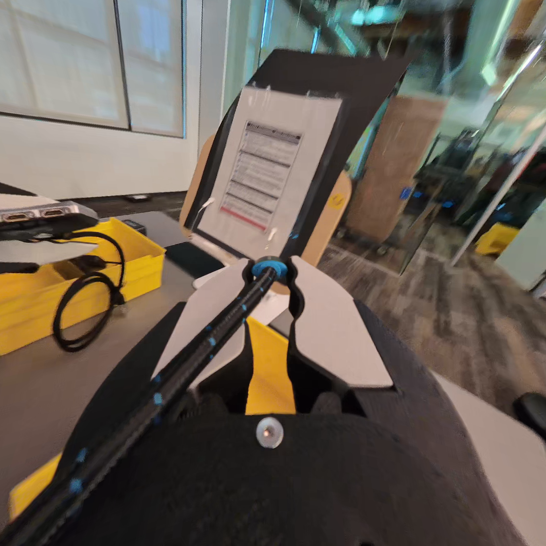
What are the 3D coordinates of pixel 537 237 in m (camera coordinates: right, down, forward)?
(3.617, -0.480, 3.132)

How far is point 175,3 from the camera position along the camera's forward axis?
2480mm

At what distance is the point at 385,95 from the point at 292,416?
483 millimetres

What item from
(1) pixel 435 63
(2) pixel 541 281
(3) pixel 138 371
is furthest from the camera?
(1) pixel 435 63

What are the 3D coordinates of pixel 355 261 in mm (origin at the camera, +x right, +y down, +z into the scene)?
(972, -140, 2714)

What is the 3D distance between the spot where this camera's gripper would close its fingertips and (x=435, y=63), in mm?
6966

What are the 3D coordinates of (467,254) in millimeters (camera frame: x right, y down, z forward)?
(3307, -321, 3886)

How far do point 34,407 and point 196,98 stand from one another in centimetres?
376.1

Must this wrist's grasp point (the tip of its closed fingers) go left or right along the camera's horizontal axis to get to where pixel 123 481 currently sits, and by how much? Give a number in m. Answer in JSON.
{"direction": "left", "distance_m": 0.027}

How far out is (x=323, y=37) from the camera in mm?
4497

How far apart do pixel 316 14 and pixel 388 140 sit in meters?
3.356

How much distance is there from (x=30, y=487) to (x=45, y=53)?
125.41 inches

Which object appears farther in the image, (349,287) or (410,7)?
(410,7)

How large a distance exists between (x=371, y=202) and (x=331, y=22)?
125.10 inches

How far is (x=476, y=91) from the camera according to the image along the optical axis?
4275 millimetres

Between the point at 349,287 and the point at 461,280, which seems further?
the point at 461,280

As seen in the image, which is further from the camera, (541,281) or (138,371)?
(541,281)

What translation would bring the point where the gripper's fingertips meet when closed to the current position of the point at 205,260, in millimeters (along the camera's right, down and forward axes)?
(-202, -32, 545)

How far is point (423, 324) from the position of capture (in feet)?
6.222

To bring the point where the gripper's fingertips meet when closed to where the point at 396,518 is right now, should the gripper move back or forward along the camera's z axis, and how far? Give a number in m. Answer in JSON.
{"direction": "back", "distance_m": 0.106}

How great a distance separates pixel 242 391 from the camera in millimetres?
368

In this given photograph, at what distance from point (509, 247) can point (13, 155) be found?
6163 millimetres

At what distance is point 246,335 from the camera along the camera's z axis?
0.080 meters

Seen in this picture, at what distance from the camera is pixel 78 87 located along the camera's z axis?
2.174 metres

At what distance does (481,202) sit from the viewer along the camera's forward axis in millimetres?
4046

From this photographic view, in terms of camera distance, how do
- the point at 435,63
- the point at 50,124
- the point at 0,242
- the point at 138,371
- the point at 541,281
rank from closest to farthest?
1. the point at 138,371
2. the point at 0,242
3. the point at 50,124
4. the point at 541,281
5. the point at 435,63

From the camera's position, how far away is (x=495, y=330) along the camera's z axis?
2.043 m
